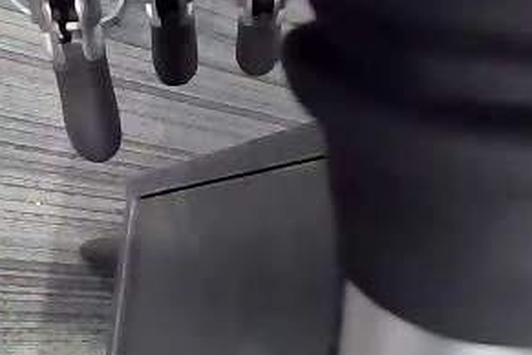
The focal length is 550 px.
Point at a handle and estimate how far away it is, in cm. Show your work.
Pixel: (85, 79)
Opposite edges: (63, 108), (114, 98)
Apparent size = √((114 - 63)² + (108 - 98)²) = 52 px
Physical size ≈ 1.4 cm
Distance = focal length · physical size / apparent size = 550 · 1.4 / 52 = 14.8 cm
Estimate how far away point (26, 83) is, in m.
0.612
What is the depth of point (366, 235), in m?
0.062
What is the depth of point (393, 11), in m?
0.051
